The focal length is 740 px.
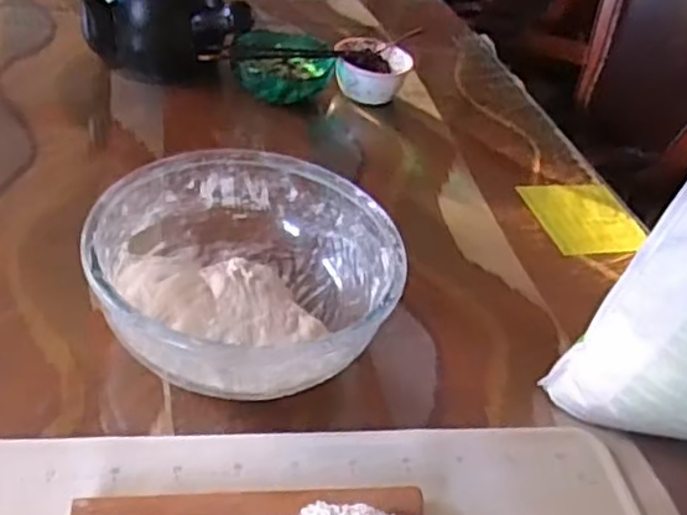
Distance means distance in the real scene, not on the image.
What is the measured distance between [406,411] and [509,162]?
1.625ft

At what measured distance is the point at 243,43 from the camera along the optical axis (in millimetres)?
1103

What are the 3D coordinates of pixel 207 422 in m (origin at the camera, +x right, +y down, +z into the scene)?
(-0.121, 0.147, 0.653)

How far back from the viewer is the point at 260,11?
1339mm

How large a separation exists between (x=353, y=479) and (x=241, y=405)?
0.119 meters

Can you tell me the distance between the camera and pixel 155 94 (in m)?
1.081

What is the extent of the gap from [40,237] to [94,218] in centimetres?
15.3

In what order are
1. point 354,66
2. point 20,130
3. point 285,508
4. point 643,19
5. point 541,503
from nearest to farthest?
point 285,508 → point 541,503 → point 20,130 → point 354,66 → point 643,19

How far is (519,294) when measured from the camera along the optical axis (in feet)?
2.808

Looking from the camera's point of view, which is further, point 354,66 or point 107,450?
point 354,66

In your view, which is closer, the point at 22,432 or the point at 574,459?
the point at 22,432

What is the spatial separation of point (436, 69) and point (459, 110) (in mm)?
110

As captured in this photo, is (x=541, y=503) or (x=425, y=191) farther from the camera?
(x=425, y=191)

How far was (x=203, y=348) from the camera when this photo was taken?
59.4cm

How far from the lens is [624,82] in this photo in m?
1.675

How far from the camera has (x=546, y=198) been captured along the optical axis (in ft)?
3.334

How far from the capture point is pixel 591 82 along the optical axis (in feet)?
5.724

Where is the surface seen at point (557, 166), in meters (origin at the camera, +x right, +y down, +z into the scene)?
(0.321, -0.136, 1.103)

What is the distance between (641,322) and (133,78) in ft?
2.560

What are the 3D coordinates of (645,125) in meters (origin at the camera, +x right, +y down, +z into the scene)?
(0.671, -0.293, 1.634)

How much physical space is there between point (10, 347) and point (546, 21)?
1746 mm

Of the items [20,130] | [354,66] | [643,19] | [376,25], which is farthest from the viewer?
[643,19]

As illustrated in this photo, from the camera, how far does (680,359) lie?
0.613 metres
